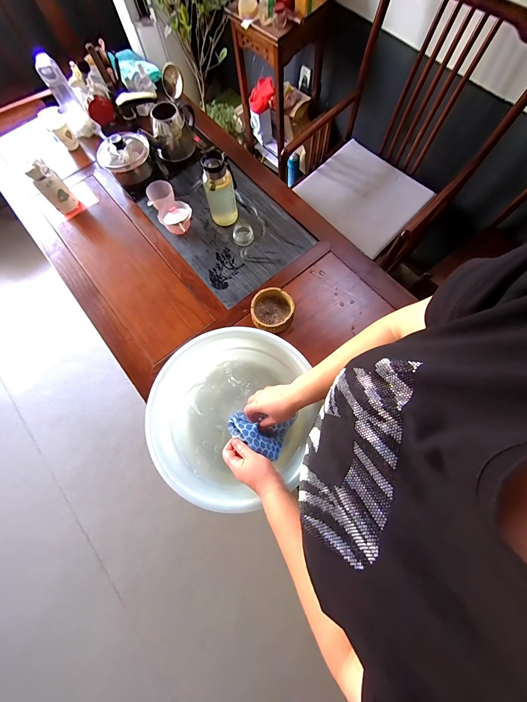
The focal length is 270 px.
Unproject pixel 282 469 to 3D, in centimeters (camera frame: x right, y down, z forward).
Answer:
(4.2, 25.8, 58.8)

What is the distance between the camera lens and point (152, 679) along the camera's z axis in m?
1.098

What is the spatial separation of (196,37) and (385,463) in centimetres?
178.8

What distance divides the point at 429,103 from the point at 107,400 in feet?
6.392

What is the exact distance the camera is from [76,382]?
1.472m

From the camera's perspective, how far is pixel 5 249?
5.509ft

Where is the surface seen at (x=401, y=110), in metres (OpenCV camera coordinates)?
(0.547, -0.953, 1.068)

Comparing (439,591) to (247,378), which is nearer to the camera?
(439,591)

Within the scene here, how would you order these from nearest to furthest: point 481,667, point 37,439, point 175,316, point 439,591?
1. point 481,667
2. point 439,591
3. point 175,316
4. point 37,439

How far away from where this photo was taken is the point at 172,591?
4.081 feet

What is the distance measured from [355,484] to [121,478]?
1378 mm

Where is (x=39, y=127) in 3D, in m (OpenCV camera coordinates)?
(-0.821, -0.820, 0.988)

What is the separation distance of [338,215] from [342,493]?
122.8cm

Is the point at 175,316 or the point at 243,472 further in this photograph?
the point at 175,316

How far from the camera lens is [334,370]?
47.5cm

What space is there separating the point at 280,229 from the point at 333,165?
0.601 m

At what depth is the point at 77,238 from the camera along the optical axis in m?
0.876

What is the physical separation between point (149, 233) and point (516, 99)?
1319 millimetres

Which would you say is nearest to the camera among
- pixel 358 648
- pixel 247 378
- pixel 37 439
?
pixel 358 648

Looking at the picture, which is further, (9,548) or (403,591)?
(9,548)

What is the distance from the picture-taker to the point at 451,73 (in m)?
0.966

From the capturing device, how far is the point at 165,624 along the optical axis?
1192 millimetres

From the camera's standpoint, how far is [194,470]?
1.927 ft
